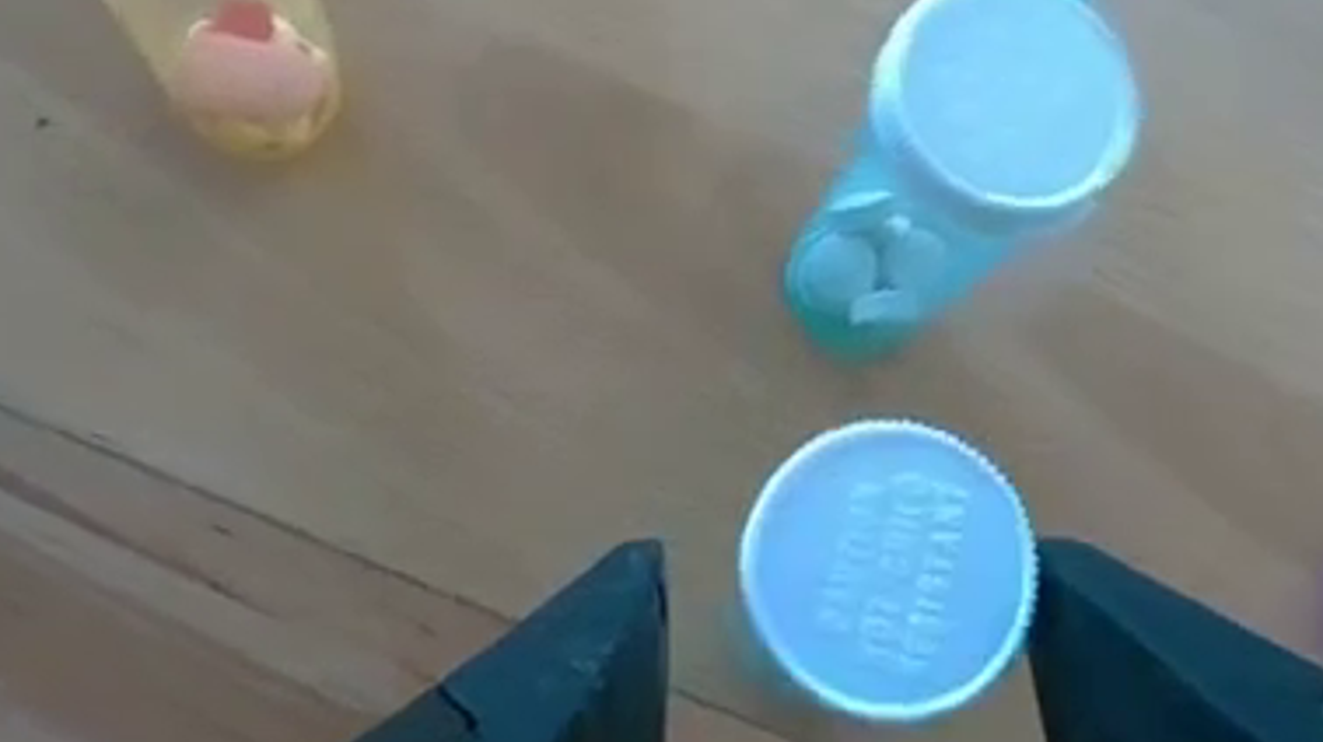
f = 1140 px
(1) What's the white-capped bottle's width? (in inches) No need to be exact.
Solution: 1 in.
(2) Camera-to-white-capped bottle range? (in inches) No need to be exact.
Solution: 4 in.
